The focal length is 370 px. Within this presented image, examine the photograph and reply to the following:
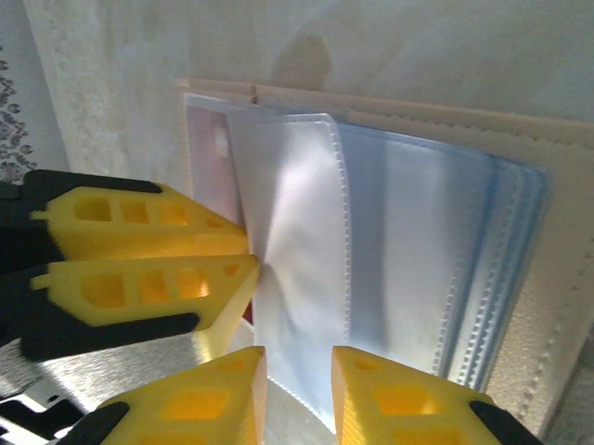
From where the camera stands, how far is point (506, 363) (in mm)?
77

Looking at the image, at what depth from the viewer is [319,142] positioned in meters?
0.10

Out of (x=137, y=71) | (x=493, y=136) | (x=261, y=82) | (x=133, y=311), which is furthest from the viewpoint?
(x=137, y=71)

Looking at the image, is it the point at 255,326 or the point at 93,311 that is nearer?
the point at 93,311

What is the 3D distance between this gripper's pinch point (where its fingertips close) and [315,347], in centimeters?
3.1

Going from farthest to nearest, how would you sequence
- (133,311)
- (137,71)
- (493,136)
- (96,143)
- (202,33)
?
(96,143) → (137,71) → (202,33) → (133,311) → (493,136)

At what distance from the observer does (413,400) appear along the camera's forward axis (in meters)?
0.07

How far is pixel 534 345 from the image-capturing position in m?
0.07

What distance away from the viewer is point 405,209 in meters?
0.09

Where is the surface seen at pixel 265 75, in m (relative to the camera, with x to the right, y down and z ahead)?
(-0.010, -0.049, 0.118)

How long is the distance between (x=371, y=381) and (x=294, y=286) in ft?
0.18

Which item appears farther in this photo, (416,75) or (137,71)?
(137,71)

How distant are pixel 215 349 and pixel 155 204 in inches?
2.07

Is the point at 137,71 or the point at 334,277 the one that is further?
the point at 137,71

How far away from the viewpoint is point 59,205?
106 millimetres

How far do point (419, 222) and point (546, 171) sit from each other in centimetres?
2.8

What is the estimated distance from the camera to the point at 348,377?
7.4 centimetres

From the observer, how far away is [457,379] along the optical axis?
3.46 inches

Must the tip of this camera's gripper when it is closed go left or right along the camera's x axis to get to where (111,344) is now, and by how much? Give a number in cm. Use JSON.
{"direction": "left", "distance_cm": 4.4}

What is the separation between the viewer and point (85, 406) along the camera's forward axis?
0.312 ft

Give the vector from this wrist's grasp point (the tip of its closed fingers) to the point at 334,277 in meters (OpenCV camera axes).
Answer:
(0.011, -0.020, 0.016)

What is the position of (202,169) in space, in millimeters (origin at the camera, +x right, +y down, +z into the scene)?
(-42, -25, 162)

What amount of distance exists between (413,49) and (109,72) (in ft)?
0.81

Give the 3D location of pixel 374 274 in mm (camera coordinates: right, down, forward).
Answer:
(21, 13, 98)

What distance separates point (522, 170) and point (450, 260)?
25mm

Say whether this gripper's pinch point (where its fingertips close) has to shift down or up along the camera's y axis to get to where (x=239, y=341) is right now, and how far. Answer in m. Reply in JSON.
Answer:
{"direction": "down", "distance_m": 0.025}

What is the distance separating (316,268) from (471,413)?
61 mm
